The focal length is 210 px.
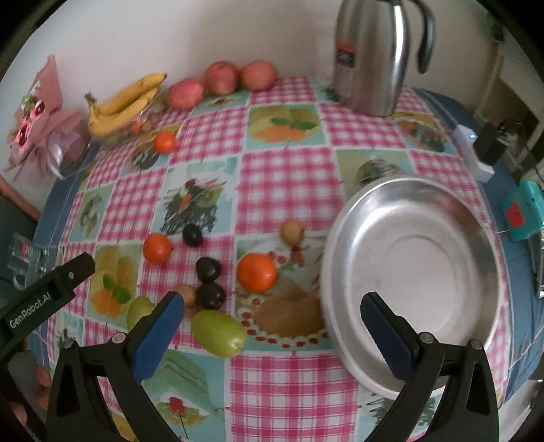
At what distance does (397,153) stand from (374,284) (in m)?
0.195

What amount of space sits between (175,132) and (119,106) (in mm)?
188

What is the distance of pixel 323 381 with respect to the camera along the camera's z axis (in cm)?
15.5

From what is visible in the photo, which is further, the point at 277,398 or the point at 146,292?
the point at 146,292

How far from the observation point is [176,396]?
0.515 ft

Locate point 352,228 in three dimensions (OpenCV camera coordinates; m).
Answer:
(0.080, -0.006, 0.196)

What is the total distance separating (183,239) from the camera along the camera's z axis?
0.711ft

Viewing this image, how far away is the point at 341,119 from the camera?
28.4 centimetres

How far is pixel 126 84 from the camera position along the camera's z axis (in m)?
0.321

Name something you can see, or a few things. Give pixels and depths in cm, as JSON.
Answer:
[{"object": "steel plate", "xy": [413, 282], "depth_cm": 18.0}]

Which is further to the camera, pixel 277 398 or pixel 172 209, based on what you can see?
pixel 172 209

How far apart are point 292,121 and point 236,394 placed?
0.363m

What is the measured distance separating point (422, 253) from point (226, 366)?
9.41 inches

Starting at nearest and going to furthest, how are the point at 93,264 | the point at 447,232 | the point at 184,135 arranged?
the point at 93,264, the point at 447,232, the point at 184,135

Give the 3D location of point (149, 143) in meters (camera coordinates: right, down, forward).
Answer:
(-0.235, -0.173, 0.325)

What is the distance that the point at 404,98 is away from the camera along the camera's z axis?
308 mm

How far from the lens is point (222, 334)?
0.156 m

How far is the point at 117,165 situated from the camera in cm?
31.6
